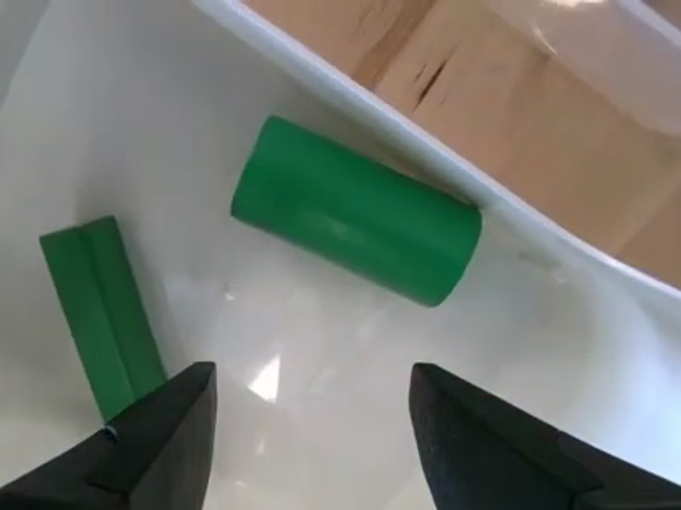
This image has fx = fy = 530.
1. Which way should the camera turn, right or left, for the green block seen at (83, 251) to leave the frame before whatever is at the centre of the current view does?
right
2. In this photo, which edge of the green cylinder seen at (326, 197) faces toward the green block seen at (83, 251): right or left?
left
